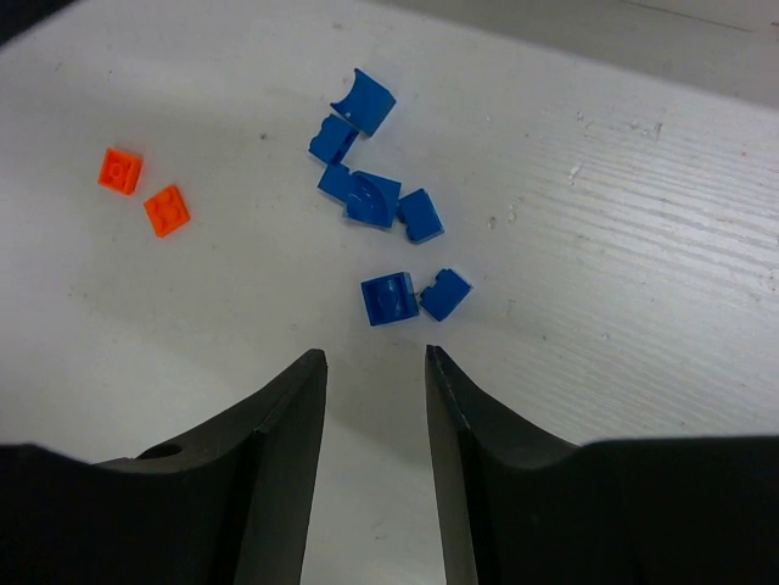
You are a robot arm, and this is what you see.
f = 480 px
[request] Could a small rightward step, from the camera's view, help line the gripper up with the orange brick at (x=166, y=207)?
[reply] no
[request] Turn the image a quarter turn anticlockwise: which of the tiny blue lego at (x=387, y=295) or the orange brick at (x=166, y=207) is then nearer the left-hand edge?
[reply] the orange brick
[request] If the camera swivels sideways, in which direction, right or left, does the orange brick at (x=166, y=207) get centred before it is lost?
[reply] left
